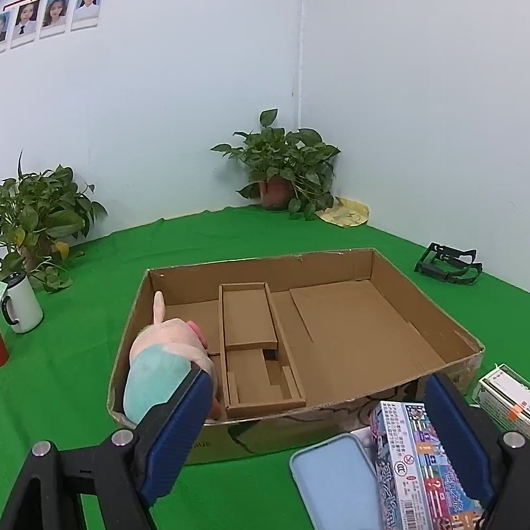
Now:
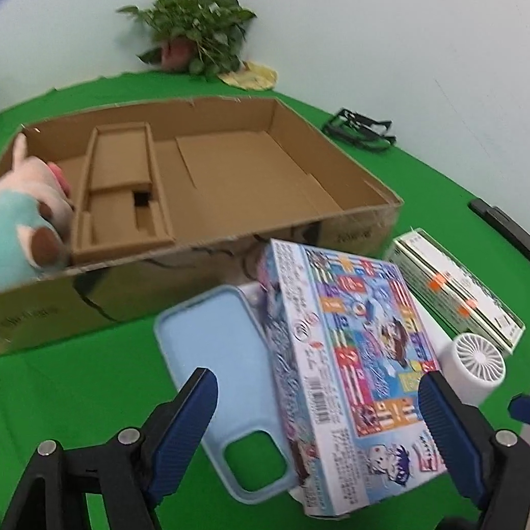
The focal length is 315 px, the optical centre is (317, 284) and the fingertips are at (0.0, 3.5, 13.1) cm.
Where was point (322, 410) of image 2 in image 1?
[411, 521]
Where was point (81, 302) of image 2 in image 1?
[231, 441]
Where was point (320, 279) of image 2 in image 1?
[416, 428]
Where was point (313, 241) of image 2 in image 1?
[412, 395]
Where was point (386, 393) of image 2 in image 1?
[460, 508]
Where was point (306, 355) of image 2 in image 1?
[403, 486]
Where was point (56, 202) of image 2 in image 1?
[204, 362]
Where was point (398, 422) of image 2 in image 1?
[467, 528]
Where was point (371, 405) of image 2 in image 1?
[447, 517]
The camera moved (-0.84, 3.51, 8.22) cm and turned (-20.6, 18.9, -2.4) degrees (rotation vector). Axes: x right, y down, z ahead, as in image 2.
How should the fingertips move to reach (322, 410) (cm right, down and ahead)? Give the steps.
Match in image 1: (411, 521)
Lens distortion: too large to triangulate
Depth by eye ≈ 15.7 cm
Right of the camera ≈ 0.3 cm
Down from the camera ≈ 6.7 cm
Offset = (right, down, depth) − fingertips = (0.3, 6.7, 15.7) − (0.0, 3.5, 13.1) = (0.3, 3.2, 2.6) cm
Between the fingers? no
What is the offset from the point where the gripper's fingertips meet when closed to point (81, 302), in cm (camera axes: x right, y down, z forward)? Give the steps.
Match in image 1: (231, 441)
Lens distortion: too large to triangulate
Depth by eye ≈ 17.1 cm
Right of the camera ≈ -16.2 cm
Down from the camera ≈ 1.3 cm
Offset = (right, down, depth) − fingertips = (-16.2, 1.3, 17.1) − (0.0, 3.5, 13.1) = (-16.2, -2.2, 4.0) cm
Between the fingers? no
